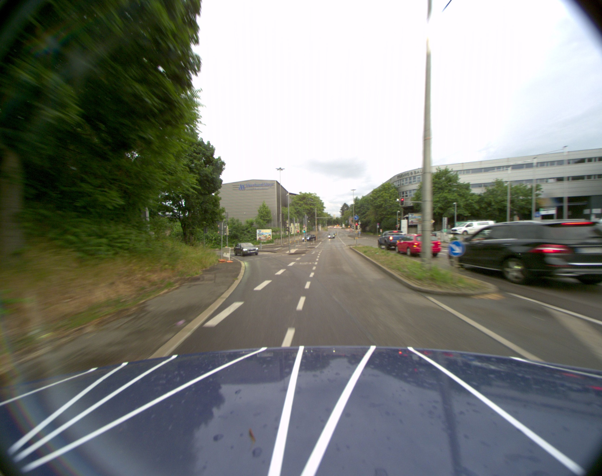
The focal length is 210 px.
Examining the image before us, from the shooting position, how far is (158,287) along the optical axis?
23.5 feet

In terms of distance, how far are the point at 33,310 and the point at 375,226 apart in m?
72.7

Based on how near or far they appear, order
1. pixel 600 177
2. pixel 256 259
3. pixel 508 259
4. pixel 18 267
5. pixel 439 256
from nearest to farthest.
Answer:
1. pixel 18 267
2. pixel 508 259
3. pixel 439 256
4. pixel 256 259
5. pixel 600 177

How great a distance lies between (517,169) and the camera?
47891mm

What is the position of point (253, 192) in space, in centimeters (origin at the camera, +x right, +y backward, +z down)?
(-1367, -5881, -1319)

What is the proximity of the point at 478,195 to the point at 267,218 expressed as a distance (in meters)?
47.3

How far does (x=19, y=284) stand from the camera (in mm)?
3754

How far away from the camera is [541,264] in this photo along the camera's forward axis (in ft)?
17.1

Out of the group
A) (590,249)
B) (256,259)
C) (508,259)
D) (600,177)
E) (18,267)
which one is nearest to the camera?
(18,267)

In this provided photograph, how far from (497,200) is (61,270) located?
6080 centimetres

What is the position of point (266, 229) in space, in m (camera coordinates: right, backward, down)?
(-8.55, -50.94, -2.70)

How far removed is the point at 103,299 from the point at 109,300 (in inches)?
4.5

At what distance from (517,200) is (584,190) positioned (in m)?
16.3

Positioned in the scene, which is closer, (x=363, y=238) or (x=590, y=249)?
(x=590, y=249)

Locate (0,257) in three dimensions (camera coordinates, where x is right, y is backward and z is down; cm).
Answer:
(-543, -380, 30)

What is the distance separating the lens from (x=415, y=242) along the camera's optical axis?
1303 cm

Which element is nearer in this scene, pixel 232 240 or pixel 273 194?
pixel 232 240

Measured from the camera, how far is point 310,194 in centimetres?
6760

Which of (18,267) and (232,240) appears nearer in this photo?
(18,267)

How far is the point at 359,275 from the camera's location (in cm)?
855

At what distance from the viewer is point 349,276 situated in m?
8.39

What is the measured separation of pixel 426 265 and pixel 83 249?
10.4 meters

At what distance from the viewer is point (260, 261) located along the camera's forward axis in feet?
55.6
